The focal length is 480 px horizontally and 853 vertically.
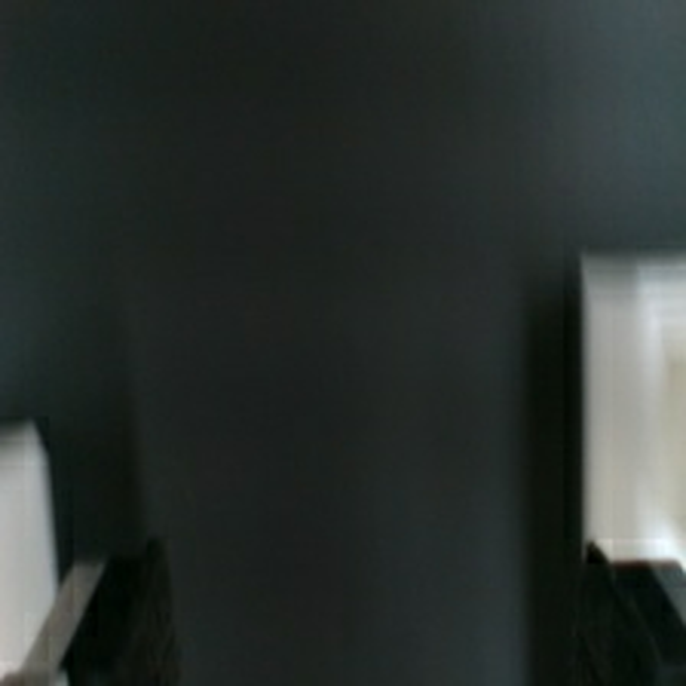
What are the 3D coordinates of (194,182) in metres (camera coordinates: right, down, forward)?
(-0.052, -0.029, 0.163)

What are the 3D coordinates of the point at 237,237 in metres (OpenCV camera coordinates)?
(-0.038, -0.019, 0.164)

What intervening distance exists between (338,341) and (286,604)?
0.185 ft

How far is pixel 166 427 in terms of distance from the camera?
0.554 feet

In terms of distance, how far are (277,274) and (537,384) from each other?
0.09m

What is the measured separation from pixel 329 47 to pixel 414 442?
0.266 ft

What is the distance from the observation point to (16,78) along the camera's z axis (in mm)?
160

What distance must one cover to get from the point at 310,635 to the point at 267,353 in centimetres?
5.9

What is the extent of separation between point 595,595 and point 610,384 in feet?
0.34

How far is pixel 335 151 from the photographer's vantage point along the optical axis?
0.16 metres

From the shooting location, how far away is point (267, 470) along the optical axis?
170 millimetres

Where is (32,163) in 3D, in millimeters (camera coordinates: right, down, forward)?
(-105, -33, 162)

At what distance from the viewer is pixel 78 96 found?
6.31 inches

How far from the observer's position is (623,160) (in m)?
0.16

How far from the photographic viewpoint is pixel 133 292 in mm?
165

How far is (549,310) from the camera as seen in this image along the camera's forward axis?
16.7cm

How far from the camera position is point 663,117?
0.16m

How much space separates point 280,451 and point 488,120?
0.10 m
